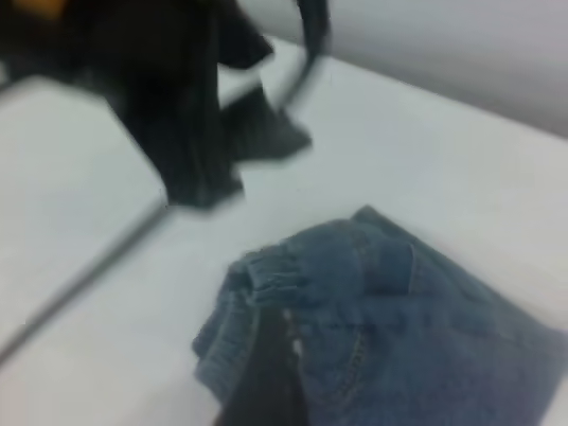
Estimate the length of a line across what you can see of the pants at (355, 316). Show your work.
Real span ≈ 25.2 cm
Endpoints: (210, 316), (530, 316)
Apparent span = 530 − 210 = 320 px
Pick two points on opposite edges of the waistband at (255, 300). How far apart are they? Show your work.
Real span ≈ 13.1 cm
Endpoints: (196, 374), (292, 256)
Apparent span = √((292 − 196)² + (374 − 256)²) = 152 px
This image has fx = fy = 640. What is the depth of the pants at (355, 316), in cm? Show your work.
Distance = focal length × real span / apparent span = 640 × 25.2 / 320 = 50.4 cm
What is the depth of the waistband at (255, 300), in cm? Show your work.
Distance = focal length × real span / apparent span = 640 × 13.1 / 152 = 55.2 cm
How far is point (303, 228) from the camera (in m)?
0.591
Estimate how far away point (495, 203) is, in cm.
55.1
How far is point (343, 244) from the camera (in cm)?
53.1
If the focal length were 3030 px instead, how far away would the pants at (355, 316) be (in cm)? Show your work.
Distance = focal length × real span / apparent span = 3030 × 25.2 / 320 = 238.6 cm
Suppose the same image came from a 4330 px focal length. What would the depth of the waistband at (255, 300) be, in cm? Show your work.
Distance = focal length × real span / apparent span = 4330 × 13.1 / 152 = 373.2 cm
